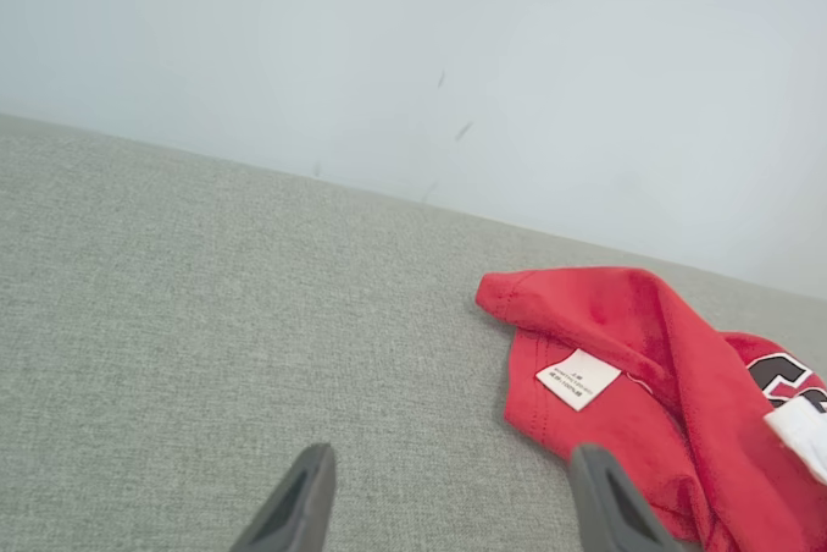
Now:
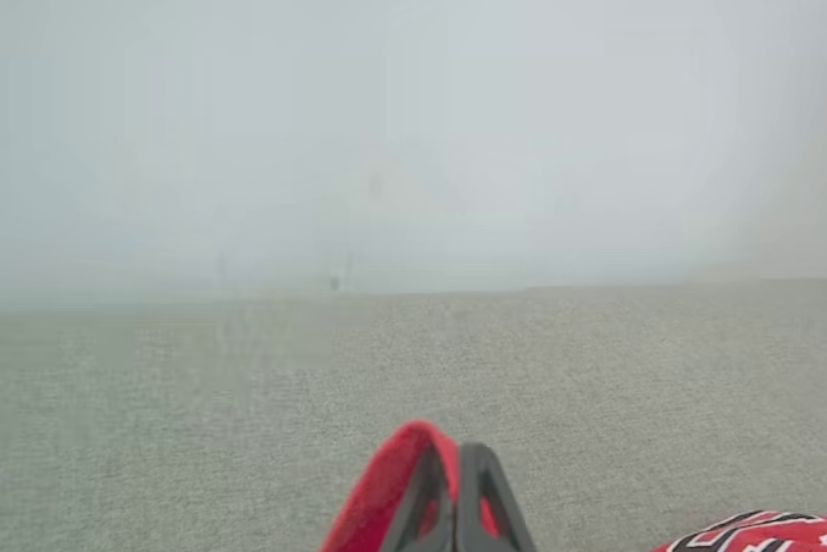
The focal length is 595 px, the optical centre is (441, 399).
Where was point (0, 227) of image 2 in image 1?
[141, 90]
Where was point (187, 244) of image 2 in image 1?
[291, 145]
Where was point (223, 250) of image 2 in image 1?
[320, 159]
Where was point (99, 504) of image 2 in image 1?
[233, 265]
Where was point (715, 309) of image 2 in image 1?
[739, 291]
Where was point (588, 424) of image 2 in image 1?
hidden
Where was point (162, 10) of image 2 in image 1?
out of view
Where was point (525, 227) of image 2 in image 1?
[582, 203]
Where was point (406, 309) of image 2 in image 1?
[478, 221]
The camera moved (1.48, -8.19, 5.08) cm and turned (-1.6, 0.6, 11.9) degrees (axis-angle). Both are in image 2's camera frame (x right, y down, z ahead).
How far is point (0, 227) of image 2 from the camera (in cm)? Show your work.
In image 1: (141, 90)
Lens distortion: too large to triangulate
Depth ~ 39.0 cm
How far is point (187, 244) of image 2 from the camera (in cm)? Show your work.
In image 1: (291, 145)
Lens distortion: small
With the camera's turn undone = (291, 145) rotated by (1.6, -0.6, -11.9) degrees = (231, 162)
Shift in y = 162 - 244 = -82 px
Pixels from centre = 162 - 399 = -237 px
Depth = (focal length * move down - pixels from centre * move ahead) / shift = (595 * (-8.19) - (-237) * 5.08) / (-82) = (-4873.05 - (-1203.96)) / (-82) = -3669.09 / (-82) = 44.7 cm
